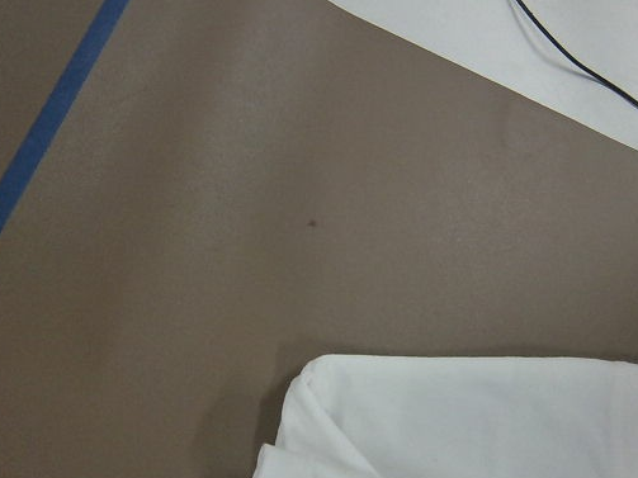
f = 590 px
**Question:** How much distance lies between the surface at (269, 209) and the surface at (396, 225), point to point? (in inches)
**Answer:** 2.4

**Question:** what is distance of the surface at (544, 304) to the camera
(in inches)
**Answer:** 11.3

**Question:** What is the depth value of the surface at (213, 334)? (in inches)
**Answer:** 9.5

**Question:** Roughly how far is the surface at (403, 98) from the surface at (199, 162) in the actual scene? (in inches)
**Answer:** 4.4

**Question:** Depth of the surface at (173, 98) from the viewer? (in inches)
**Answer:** 10.5

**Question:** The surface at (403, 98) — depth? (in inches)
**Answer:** 11.8

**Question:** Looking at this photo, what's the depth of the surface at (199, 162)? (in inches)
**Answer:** 10.3

